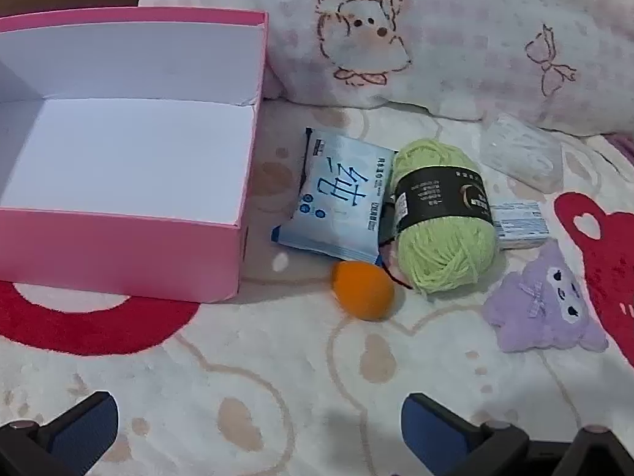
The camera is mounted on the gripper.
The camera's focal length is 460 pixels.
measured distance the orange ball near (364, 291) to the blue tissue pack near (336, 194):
8.5 cm
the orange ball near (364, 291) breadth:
4.9 cm
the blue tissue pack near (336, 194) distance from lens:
35.3 cm
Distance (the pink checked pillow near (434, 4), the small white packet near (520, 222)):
22.0 cm
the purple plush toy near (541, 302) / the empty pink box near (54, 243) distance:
35.2 cm
